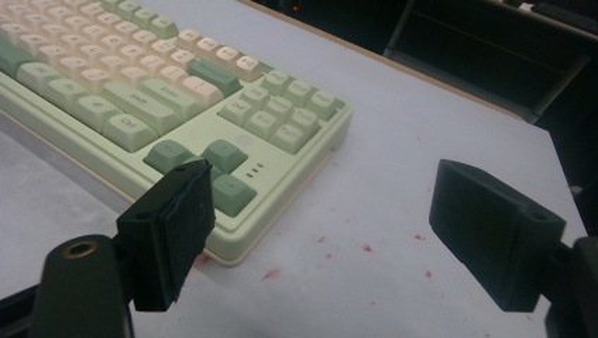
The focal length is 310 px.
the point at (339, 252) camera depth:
17.0 cm.
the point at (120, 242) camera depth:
6.5 cm.
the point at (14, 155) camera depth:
16.3 cm.
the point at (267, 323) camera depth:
13.2 cm.
